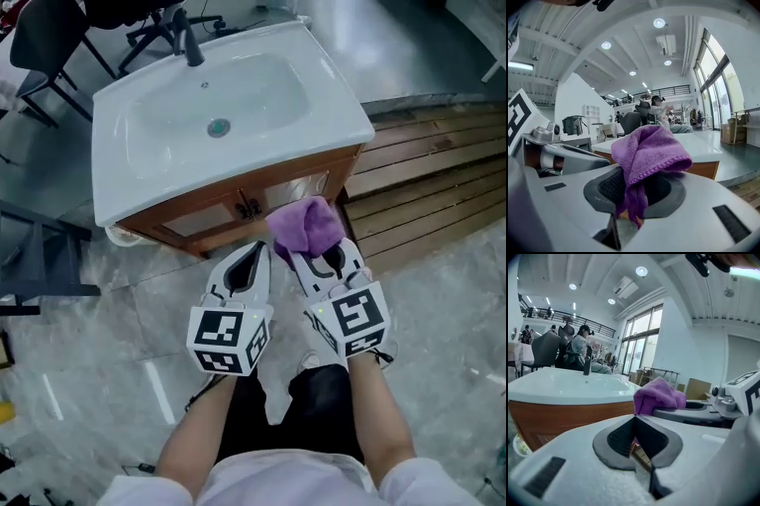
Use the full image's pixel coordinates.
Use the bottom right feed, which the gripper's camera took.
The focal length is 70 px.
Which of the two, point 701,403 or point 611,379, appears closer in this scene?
point 701,403

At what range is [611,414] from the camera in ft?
0.859

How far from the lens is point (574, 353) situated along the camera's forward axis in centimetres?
79.3

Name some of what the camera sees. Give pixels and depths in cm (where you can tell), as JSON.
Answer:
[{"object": "cabinet", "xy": [566, 419]}, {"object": "cloth", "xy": [656, 396], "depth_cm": 10.7}, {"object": "seated person", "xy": [580, 350], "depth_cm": 89.9}]

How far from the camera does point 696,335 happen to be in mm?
1653

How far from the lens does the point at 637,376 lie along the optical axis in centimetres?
238.7

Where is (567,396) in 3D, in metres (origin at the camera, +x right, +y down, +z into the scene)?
(-0.176, 0.044, 0.159)

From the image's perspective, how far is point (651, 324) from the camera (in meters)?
3.358

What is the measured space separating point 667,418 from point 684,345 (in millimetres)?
2681

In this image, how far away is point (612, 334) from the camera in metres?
5.533

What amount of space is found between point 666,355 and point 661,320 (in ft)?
5.519

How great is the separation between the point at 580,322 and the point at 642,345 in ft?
16.085

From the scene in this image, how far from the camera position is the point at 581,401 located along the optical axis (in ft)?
0.604

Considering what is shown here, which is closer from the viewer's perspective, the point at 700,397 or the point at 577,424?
the point at 577,424

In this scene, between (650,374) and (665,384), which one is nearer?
(665,384)

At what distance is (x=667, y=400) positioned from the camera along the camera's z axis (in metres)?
0.107

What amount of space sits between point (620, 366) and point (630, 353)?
1102 mm

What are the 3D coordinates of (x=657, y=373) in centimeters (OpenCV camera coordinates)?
(81.6, -22.6, 246.6)
